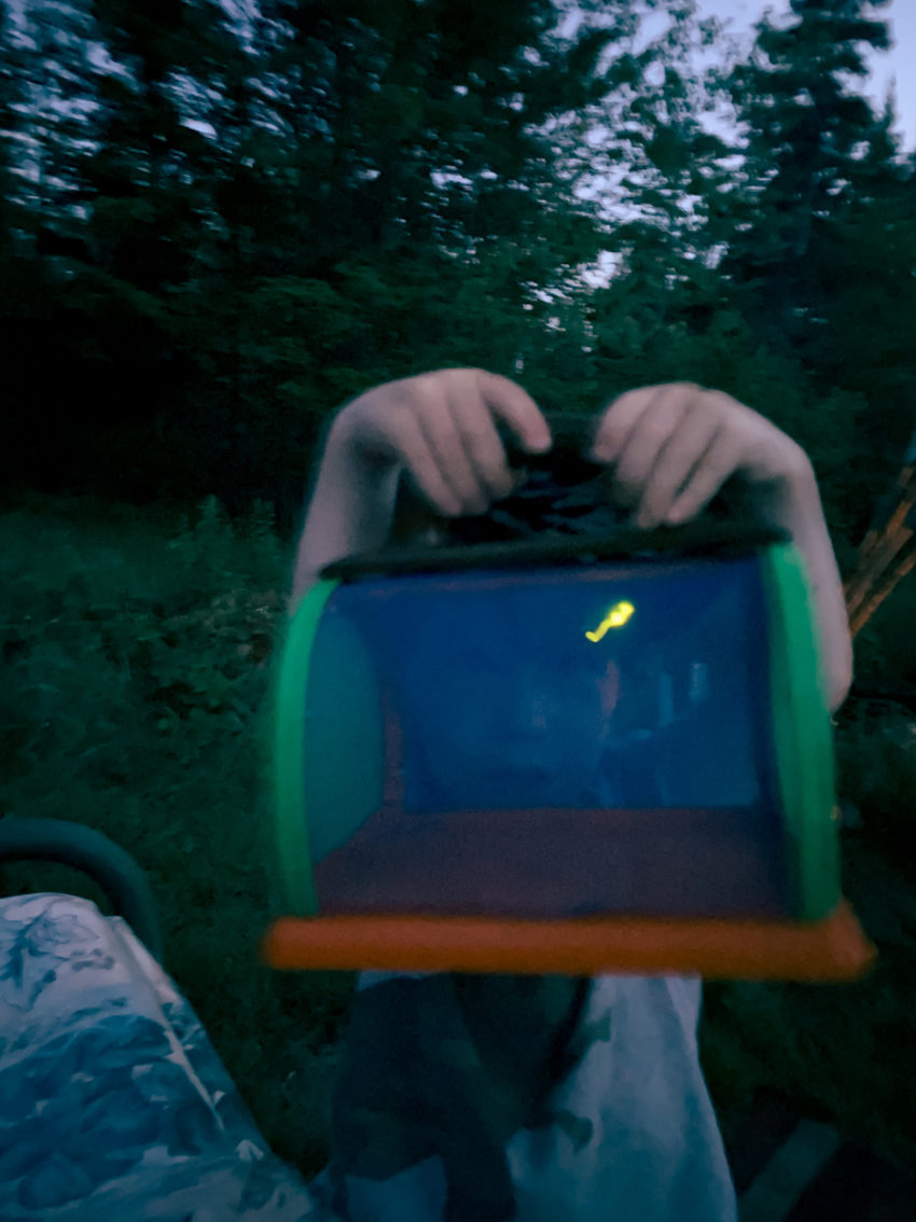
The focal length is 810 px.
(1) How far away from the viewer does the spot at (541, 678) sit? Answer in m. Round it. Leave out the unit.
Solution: 0.36
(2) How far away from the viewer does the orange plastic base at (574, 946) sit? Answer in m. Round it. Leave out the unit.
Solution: 0.25
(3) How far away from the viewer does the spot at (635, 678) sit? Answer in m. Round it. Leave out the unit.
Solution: 0.37
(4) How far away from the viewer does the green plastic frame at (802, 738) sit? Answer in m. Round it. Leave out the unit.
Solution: 0.25
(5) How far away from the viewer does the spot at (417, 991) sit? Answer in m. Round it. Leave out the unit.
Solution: 0.34
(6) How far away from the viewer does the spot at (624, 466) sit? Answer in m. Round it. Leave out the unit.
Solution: 0.29
